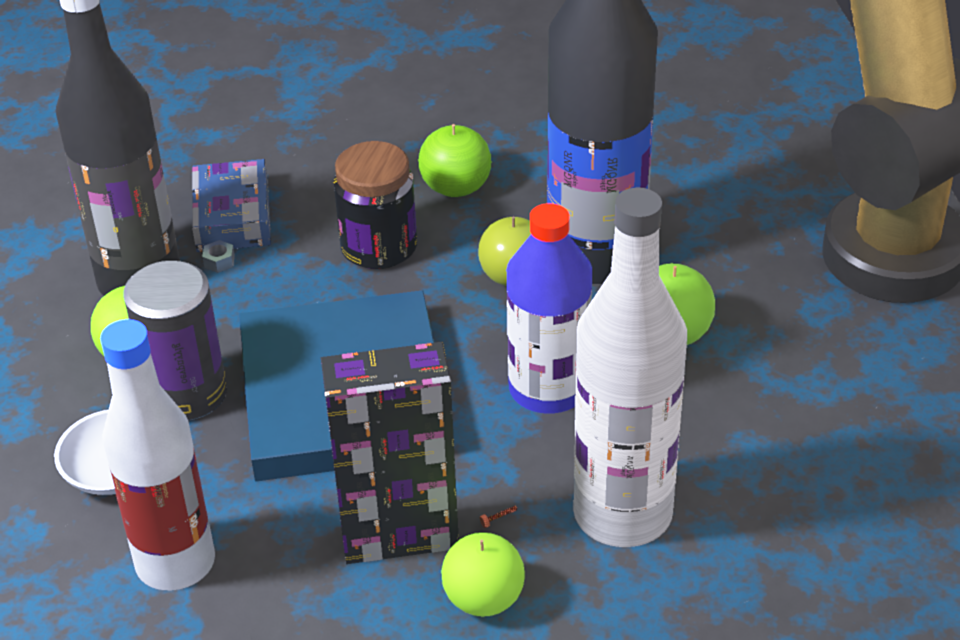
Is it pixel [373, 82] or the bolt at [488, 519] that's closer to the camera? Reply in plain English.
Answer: From the camera's viewpoint, the closer of pixel [373, 82] and the bolt at [488, 519] is the bolt at [488, 519].
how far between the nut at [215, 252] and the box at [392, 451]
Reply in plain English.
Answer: The box at [392, 451] lies at a distance from the nut at [215, 252] of about 0.41 m.
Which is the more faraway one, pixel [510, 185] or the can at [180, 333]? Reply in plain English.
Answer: Comparing the can at [180, 333] and pixel [510, 185], the more distant object is pixel [510, 185].
